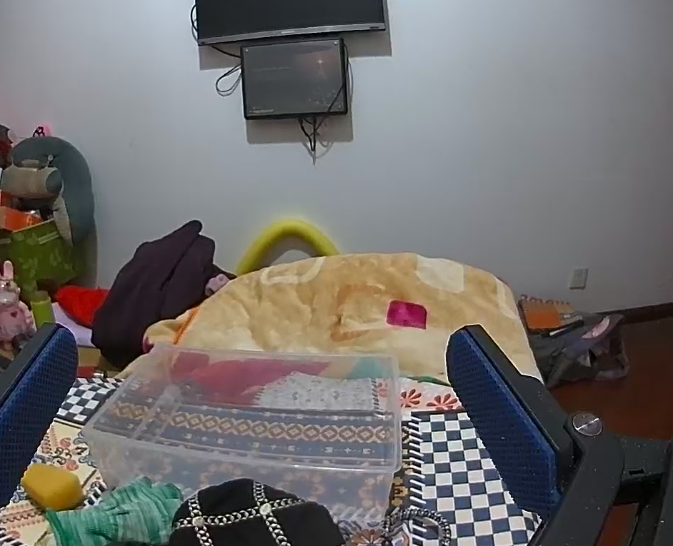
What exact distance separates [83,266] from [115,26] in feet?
3.664

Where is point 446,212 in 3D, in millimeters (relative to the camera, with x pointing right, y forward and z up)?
(443, 1725, 231)

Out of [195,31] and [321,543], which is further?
[195,31]

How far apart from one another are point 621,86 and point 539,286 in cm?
94.9

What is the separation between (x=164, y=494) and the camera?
0.995 ft

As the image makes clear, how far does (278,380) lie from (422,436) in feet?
0.528

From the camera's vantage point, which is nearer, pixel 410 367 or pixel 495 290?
pixel 410 367

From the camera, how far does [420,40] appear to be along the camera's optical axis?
4.925 feet

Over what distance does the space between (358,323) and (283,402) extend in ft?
1.443

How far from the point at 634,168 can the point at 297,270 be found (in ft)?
5.266

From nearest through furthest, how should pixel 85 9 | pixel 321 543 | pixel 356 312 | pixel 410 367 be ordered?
pixel 321 543 → pixel 410 367 → pixel 356 312 → pixel 85 9

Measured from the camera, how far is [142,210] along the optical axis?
178.0 centimetres

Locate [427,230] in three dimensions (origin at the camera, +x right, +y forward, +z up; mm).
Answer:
(368, 1752, 161)

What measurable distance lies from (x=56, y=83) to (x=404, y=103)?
1567mm

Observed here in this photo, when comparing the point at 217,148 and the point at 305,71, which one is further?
the point at 217,148

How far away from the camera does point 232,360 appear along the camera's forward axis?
45.3 centimetres

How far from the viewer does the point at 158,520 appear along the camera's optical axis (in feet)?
0.871

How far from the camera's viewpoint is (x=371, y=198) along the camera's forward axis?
1719 millimetres

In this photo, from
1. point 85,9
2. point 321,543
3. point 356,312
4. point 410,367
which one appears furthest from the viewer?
point 85,9

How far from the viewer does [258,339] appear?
0.906 metres

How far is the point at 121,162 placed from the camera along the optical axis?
171.1 centimetres

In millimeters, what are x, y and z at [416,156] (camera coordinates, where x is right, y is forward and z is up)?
(317, 1656, 439)

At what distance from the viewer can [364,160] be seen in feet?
5.486
